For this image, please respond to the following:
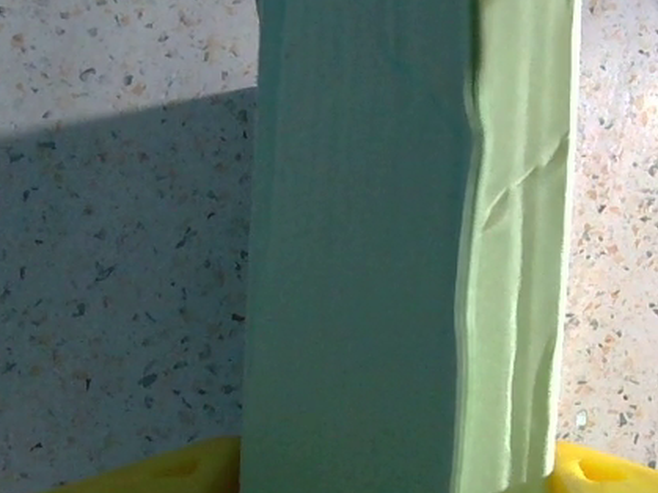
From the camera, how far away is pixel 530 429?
0.073 m

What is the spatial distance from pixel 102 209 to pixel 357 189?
12.3 centimetres

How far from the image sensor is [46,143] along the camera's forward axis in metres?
0.169

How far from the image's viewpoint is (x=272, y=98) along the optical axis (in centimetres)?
7.0

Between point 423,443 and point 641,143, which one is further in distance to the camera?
point 641,143

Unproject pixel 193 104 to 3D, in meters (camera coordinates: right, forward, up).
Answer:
(-0.037, 0.171, 0.039)

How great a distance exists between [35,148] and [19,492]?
9.3 cm

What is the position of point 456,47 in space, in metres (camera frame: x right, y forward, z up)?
(0.013, 0.060, 0.020)

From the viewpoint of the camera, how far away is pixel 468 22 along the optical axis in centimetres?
6.0

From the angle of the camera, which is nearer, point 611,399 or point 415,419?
point 415,419

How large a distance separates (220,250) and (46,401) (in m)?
0.062

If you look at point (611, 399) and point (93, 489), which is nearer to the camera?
point (93, 489)

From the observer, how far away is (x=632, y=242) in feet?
0.589

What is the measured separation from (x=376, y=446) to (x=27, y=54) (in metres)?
0.152

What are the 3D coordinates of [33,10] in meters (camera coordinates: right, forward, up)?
(-0.078, 0.168, 0.063)

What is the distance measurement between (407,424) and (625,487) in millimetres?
29

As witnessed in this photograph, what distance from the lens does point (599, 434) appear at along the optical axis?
18.0 centimetres

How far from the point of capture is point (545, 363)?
2.89 inches

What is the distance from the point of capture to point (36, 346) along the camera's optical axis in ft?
0.559

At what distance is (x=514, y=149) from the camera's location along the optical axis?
0.071 m

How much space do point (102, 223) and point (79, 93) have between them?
0.035 meters
